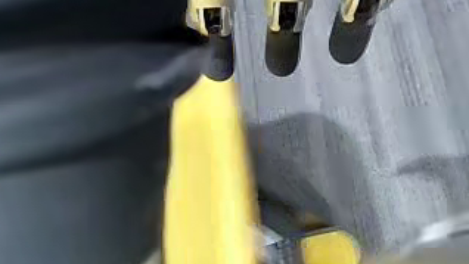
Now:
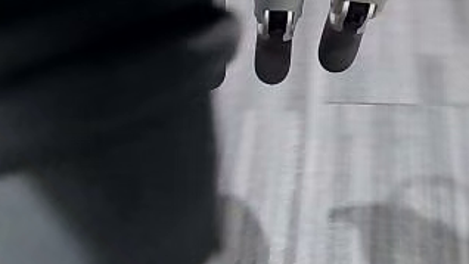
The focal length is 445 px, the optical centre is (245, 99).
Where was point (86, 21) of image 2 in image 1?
on the gripper
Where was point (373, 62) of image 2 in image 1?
out of view
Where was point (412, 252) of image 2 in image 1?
out of view
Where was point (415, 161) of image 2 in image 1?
out of view
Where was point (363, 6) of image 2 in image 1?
on the gripper
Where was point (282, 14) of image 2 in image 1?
on the gripper
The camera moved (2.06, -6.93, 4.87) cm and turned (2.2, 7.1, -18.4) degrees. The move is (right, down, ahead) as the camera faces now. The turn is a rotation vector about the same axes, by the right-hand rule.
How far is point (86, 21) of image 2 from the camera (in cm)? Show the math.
Match in image 1: it moves with the camera, so can't triangulate
Estimated depth ≈ 5.2 cm
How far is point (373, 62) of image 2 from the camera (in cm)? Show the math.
Match in image 1: out of view, so can't triangulate
Estimated depth ≈ 65.5 cm
